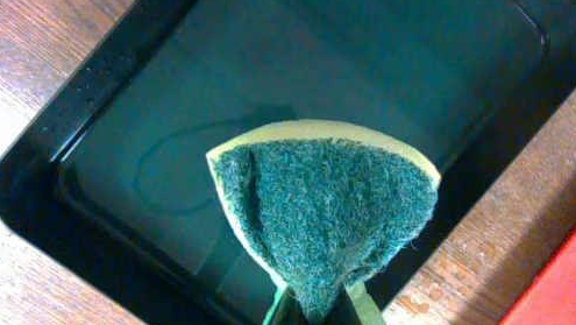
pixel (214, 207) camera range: 0.227 m.
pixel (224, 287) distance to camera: 0.232 m.
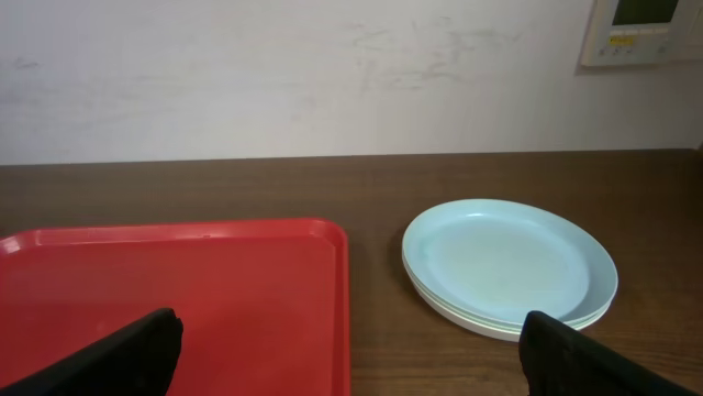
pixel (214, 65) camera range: 0.548 m.
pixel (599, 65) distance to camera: 0.528 m.
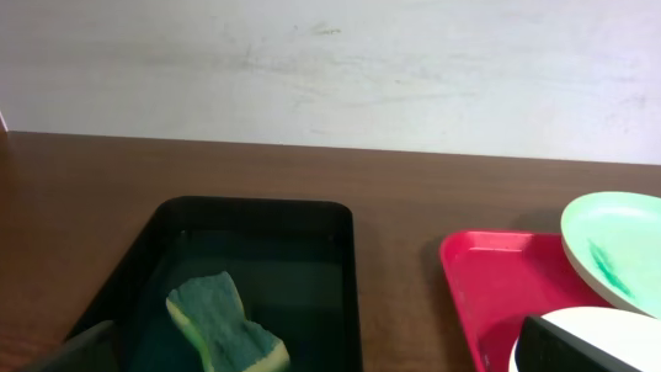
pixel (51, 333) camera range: 0.292 m.
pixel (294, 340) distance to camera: 0.296 m.
